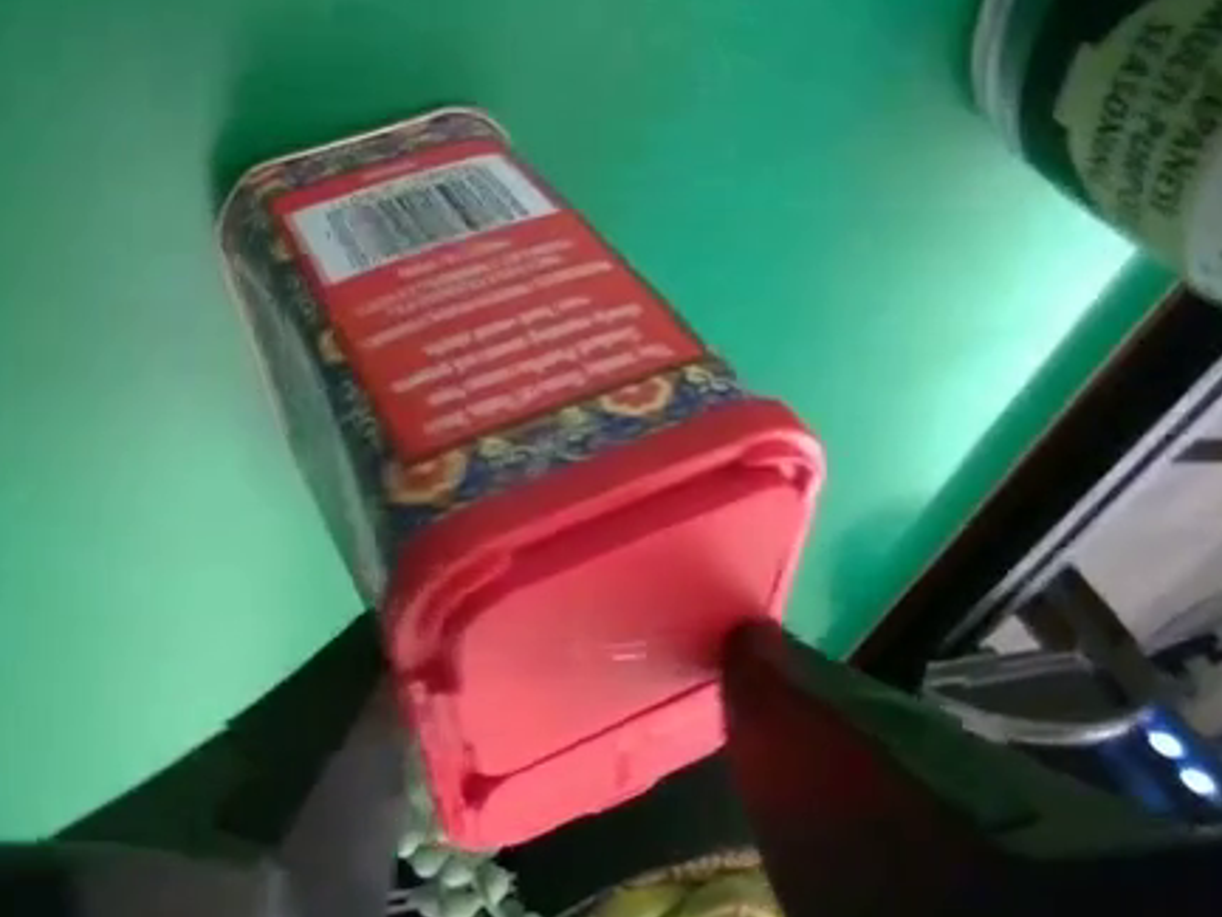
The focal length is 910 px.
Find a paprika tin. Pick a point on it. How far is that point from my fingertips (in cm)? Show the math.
Where the fingertips would meet: at (569, 651), depth: about 10.9 cm
Paprika tin: at (495, 407), depth: about 9.1 cm
Ahead = object depth - fingertip depth = 9.1 - 10.9 = -1.8 cm
Right of the fingertips: about -0.9 cm
Down from the fingertips: about -2.7 cm
Straight-line distance = sqrt(ahead^2 + right^2 + down^2) = sqrt((-1.8)^2 + (-0.9)^2 + (-2.7)^2) = 3.4 cm
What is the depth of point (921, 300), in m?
0.194
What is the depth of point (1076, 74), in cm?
13.9
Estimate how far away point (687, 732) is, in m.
0.111
